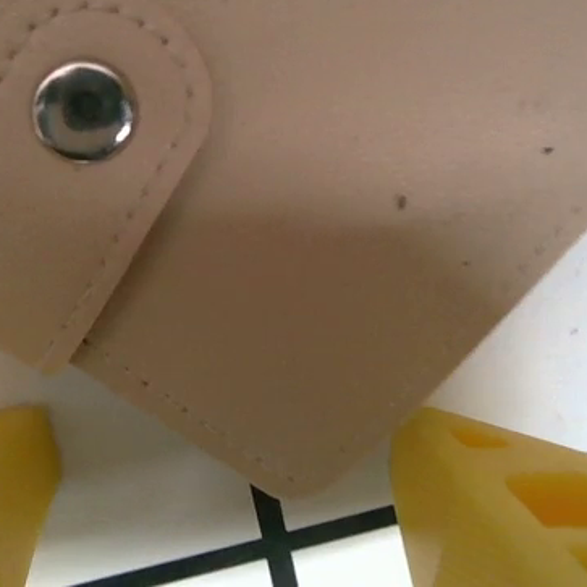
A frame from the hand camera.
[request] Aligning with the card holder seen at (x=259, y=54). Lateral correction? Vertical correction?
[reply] Just 0.4 cm right and 5.7 cm up.
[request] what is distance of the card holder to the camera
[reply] Close to 6.3 cm.
